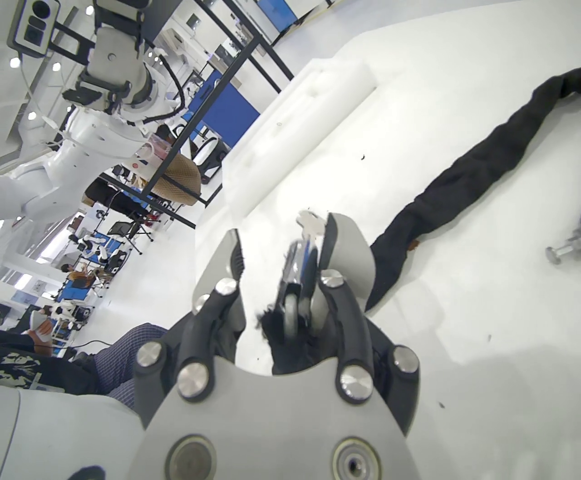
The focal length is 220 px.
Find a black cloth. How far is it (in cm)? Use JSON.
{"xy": [470, 175], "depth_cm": 14.7}
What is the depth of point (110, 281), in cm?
408.3
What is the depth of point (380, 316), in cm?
15.9
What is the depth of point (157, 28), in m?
0.80
